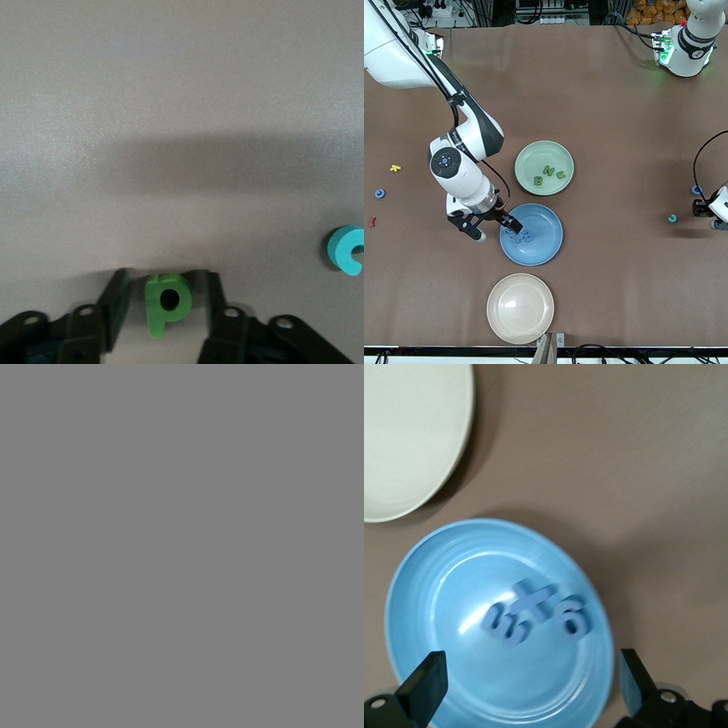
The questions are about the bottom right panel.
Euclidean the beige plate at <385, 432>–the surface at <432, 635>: 7.5 in
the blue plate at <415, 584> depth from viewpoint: 10.4 in
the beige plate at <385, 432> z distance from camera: 10.6 in
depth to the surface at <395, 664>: 10.5 in
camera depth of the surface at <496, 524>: 8.7 in
